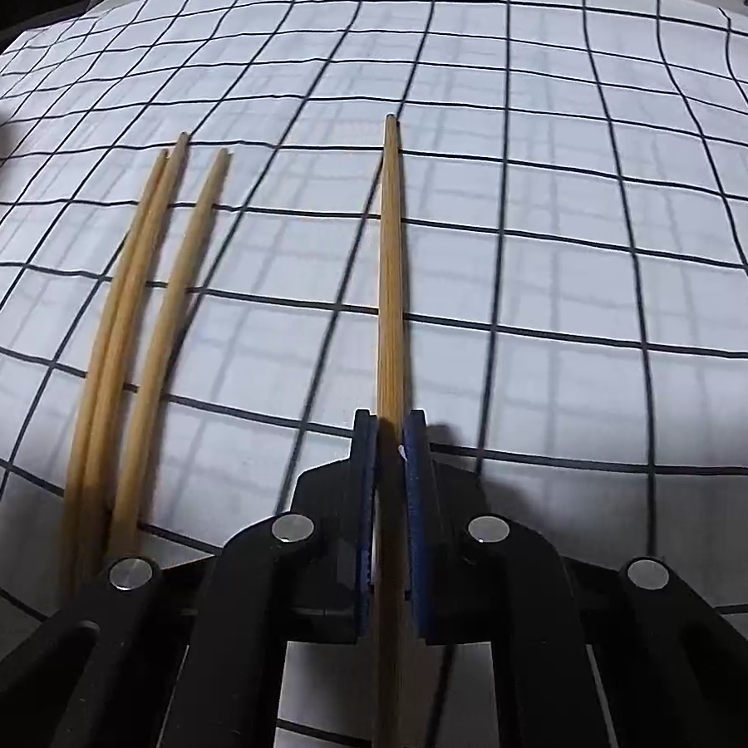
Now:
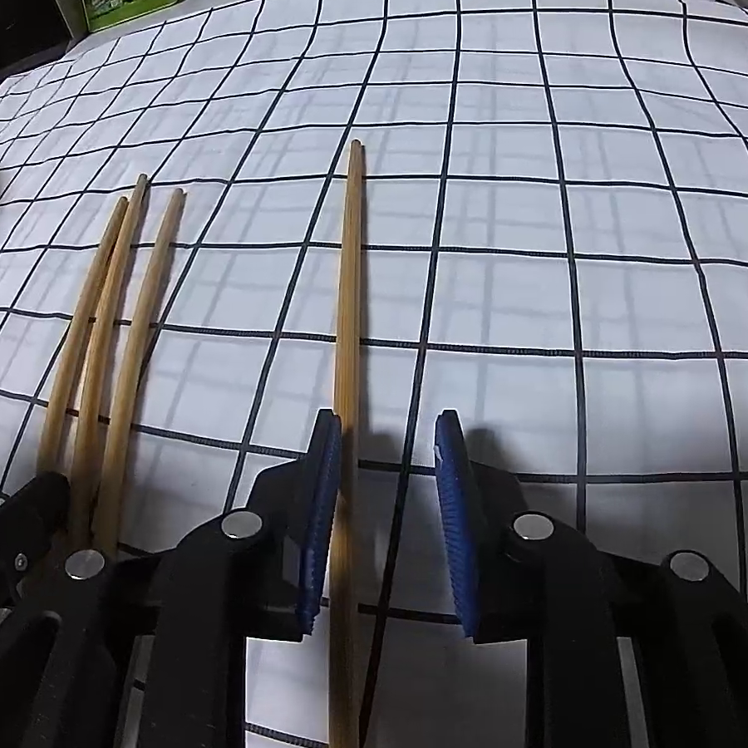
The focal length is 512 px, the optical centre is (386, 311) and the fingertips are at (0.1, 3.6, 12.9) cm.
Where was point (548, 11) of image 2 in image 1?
[597, 10]
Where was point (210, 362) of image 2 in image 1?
[261, 332]
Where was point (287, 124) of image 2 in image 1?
[337, 94]
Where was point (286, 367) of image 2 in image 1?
[349, 342]
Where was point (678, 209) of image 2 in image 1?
[728, 214]
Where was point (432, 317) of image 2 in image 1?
[502, 300]
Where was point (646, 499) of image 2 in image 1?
[712, 490]
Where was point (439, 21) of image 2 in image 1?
[488, 8]
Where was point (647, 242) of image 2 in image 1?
[702, 243]
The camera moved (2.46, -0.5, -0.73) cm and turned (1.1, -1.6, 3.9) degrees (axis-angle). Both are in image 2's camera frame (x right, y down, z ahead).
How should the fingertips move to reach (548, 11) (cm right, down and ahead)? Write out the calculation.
In image 1: (597, 10)
Lens distortion: too large to triangulate
Depth by eye ≈ 25.7 cm
Right of the camera ≈ 9.7 cm
Down from the camera ≈ -18.0 cm
Offset = (right, down, depth) - fingertips = (9.7, -18.0, 25.7) - (0.1, 3.6, 12.9) = (9.6, -21.6, 12.8) cm
Between the fingers? no
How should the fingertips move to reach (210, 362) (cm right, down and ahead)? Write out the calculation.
In image 1: (261, 332)
Lens distortion: too large to triangulate
Depth by eye ≈ 15.8 cm
Right of the camera ≈ -5.7 cm
Down from the camera ≈ 1.6 cm
Offset = (right, down, depth) - fingertips = (-5.7, 1.6, 15.8) - (0.1, 3.6, 12.9) = (-5.8, -2.0, 2.9) cm
Between the fingers? no
